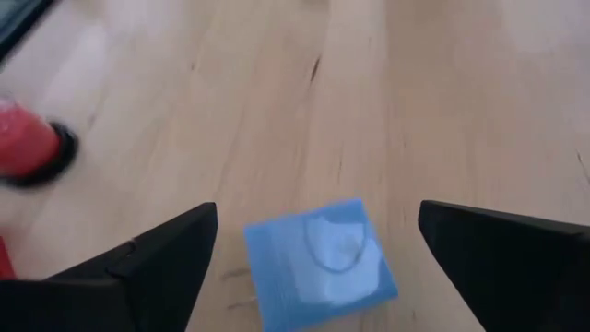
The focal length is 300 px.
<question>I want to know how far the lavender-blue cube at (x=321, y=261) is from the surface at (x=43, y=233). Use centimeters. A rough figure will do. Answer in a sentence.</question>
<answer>The Euclidean distance from the lavender-blue cube at (x=321, y=261) to the surface at (x=43, y=233) measures 15 cm.</answer>
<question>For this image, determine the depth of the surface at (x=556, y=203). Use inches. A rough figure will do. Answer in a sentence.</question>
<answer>From the viewpoint of this photo, the surface at (x=556, y=203) is 6 in away.</answer>
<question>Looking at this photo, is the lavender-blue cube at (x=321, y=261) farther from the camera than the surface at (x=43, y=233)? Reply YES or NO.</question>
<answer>NO</answer>
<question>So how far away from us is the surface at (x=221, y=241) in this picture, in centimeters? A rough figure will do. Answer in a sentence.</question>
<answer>The surface at (x=221, y=241) has a depth from the camera of 16 cm.</answer>
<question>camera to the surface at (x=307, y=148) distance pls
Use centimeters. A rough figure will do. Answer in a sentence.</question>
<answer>The distance from the camera to the surface at (x=307, y=148) is 18 cm.</answer>
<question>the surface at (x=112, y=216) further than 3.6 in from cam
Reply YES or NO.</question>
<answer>YES</answer>
